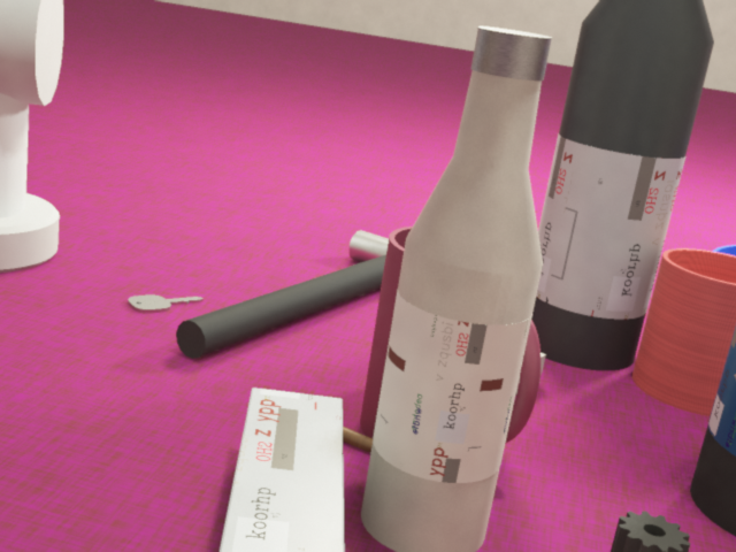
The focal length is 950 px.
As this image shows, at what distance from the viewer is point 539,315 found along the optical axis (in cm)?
69.0

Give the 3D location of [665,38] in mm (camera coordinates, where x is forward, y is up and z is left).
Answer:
(611, 151, -189)

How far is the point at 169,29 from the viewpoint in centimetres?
277.4

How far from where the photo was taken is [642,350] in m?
0.663

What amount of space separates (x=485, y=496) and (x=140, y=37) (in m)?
2.224

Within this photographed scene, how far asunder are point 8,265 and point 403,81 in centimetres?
173.7

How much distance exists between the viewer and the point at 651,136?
2.068ft

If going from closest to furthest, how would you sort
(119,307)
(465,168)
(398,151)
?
(465,168) < (119,307) < (398,151)

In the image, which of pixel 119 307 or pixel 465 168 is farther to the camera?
pixel 119 307

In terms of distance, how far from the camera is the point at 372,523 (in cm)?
44.1

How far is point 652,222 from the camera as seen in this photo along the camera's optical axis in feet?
2.146

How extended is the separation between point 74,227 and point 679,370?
510 millimetres

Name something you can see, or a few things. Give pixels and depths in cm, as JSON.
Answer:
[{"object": "key", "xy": [156, 303], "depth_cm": 67.3}, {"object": "hammer", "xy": [286, 301], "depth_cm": 66.0}, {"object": "bottle", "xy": [461, 316], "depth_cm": 39.5}]

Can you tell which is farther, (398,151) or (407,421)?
(398,151)

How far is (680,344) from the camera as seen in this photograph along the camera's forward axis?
630mm

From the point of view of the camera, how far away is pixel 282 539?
0.363 m

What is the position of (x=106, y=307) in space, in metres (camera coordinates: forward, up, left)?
(0.659, -0.022, 0.182)

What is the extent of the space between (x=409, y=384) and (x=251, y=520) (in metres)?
0.090
